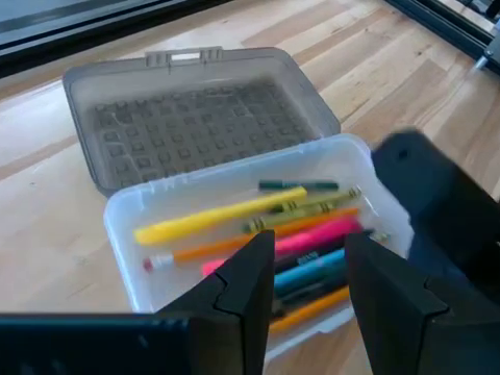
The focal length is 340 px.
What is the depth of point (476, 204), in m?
0.139
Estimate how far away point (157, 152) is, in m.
0.291
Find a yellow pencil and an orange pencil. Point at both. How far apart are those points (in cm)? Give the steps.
Yellow pencil: at (176, 228), depth: about 25.4 cm
Orange pencil: at (318, 306), depth: about 25.5 cm
Gap across the image: about 12.2 cm
Depth gap = 25.5 - 25.4 = 0.1 cm
Straight-line distance = sqrt(gap across the image^2 + depth gap^2) = sqrt(12.2^2 + 0.1^2) = 12.2 cm
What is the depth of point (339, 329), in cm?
24.9
